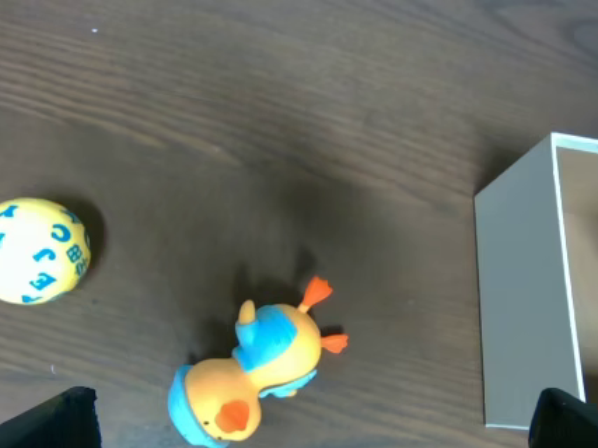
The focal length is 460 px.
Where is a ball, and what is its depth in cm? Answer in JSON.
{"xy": [27, 249], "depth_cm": 25.3}
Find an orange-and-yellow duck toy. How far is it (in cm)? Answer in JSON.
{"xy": [219, 387], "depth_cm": 25.9}
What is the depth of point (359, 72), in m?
0.410
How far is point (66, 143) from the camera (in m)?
0.339
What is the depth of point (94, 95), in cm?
35.6
